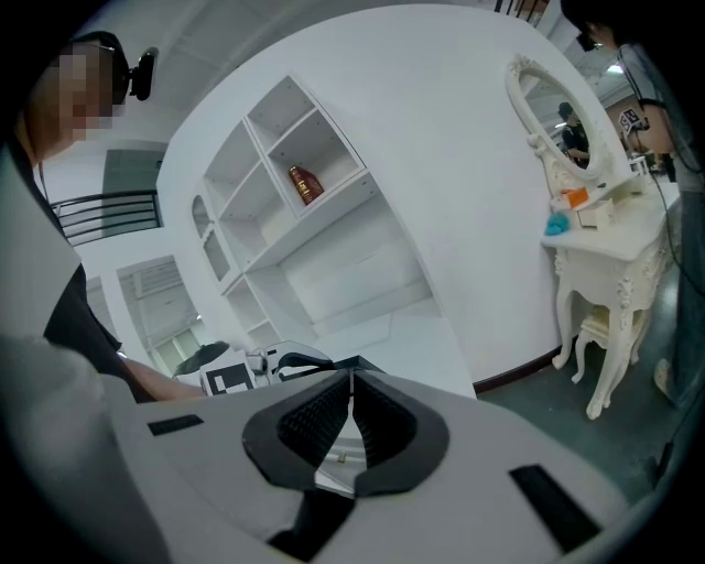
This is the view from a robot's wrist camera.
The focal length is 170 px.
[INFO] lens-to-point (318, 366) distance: 27.5 cm
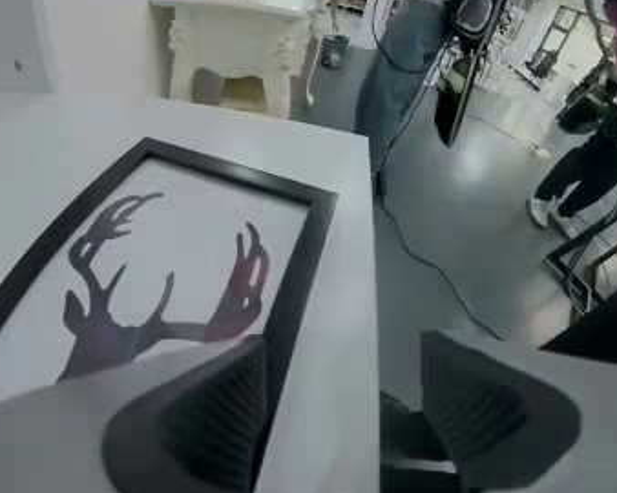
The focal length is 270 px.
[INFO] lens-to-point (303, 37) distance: 73.6 cm
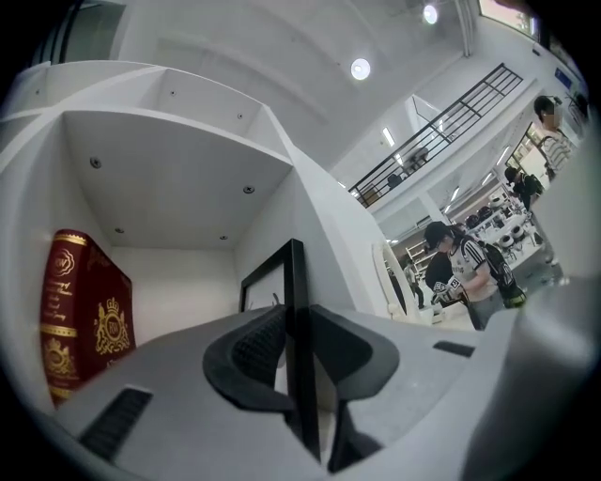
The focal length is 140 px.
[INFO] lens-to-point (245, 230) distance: 25.2 cm
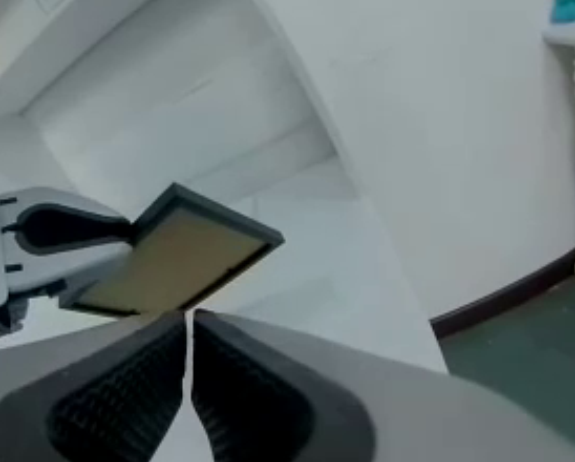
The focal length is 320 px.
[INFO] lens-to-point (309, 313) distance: 38.0 cm
